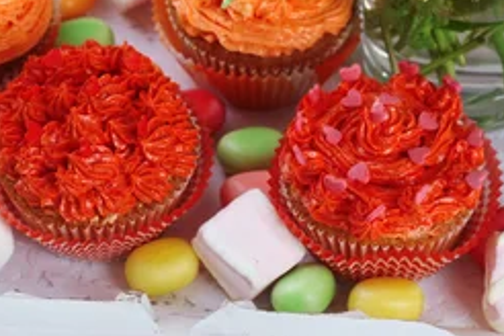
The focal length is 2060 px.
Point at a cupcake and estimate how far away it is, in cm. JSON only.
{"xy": [386, 175], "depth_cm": 68.4}
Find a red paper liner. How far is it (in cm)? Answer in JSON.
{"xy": [105, 232], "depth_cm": 70.9}
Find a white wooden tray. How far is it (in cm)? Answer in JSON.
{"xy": [87, 312], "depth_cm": 68.2}
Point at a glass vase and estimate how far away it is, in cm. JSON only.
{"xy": [468, 44], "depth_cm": 71.7}
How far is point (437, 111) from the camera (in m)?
0.693
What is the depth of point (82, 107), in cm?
70.0
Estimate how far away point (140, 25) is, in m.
0.810
